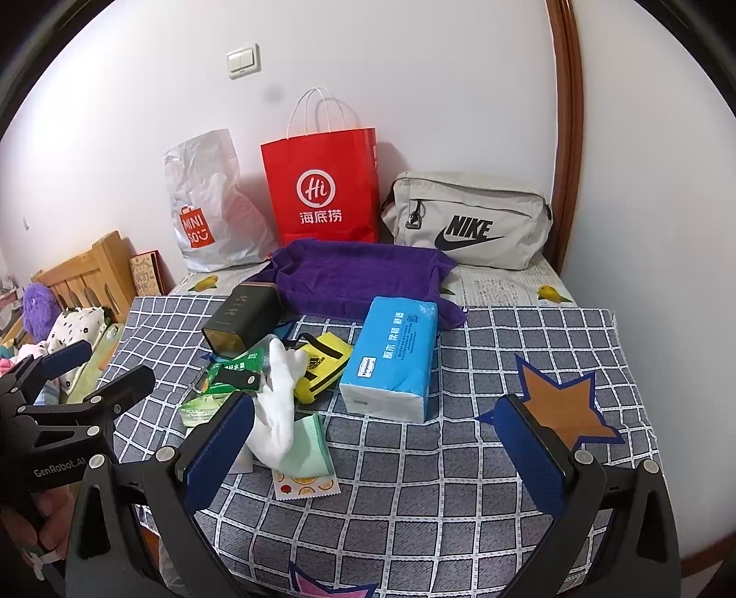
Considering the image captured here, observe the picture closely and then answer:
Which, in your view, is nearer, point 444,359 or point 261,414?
point 261,414

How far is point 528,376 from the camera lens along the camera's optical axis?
33.0 centimetres

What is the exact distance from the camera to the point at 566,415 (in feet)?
0.873

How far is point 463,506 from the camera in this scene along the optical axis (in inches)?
8.08

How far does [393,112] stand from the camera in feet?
1.774

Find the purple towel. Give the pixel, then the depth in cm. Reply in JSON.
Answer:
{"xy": [358, 275], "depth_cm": 54.5}

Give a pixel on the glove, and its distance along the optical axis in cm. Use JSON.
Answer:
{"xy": [280, 405], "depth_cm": 28.1}

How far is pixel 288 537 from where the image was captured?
0.631 ft

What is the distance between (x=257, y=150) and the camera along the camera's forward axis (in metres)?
0.601

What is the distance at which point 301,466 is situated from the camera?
24.7 cm

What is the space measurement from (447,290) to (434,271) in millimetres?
43

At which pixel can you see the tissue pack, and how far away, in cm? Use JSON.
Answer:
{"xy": [390, 359], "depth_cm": 29.8}

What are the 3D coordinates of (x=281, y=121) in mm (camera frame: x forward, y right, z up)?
(557, -229, 474)

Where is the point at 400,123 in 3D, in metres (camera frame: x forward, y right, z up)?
(0.558, 0.063, 0.445)

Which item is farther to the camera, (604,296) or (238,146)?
(238,146)

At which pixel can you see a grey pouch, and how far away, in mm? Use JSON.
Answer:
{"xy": [468, 220], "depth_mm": 521}

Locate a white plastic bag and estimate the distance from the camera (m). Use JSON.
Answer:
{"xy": [206, 206], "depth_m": 0.491}

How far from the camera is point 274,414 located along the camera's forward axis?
27.3 centimetres

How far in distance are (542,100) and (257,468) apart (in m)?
0.923

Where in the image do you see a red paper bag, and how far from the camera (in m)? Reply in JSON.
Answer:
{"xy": [322, 193], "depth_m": 0.552}

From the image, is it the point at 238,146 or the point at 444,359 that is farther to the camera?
the point at 238,146

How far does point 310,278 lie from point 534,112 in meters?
0.686

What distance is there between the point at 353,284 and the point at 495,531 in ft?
1.461
